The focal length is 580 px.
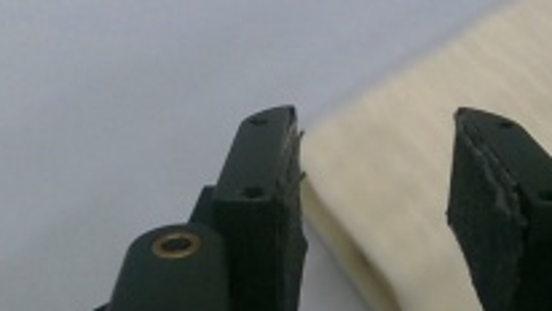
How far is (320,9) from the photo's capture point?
0.630 feet

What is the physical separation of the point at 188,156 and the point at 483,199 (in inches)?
3.57

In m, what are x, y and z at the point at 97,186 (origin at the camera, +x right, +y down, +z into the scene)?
(-0.045, 0.008, 0.154)

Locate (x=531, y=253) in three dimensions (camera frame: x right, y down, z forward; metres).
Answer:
(0.035, 0.013, 0.075)

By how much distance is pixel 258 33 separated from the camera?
0.18 meters

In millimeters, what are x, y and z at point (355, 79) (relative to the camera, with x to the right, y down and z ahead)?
(25, -23, 178)

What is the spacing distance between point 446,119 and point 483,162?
83 millimetres

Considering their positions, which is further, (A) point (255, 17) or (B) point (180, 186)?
(A) point (255, 17)

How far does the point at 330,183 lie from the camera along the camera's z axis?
0.518ft

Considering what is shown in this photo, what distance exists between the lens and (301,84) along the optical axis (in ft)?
0.57

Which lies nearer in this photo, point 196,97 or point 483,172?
point 483,172

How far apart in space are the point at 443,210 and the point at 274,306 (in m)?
0.09

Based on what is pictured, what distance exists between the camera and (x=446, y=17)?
19.3 cm

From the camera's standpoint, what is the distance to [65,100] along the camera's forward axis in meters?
0.17

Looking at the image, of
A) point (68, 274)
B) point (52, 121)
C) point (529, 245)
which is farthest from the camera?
point (52, 121)

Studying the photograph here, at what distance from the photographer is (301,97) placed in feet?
0.57

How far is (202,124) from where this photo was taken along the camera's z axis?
0.17 metres

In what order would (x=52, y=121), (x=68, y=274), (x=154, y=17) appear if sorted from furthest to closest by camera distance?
1. (x=154, y=17)
2. (x=52, y=121)
3. (x=68, y=274)

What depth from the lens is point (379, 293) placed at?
0.468ft

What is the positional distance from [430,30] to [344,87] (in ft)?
0.13

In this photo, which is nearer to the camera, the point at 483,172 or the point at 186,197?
the point at 483,172

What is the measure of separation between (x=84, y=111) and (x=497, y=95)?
0.12 metres

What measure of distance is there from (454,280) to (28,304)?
0.10m
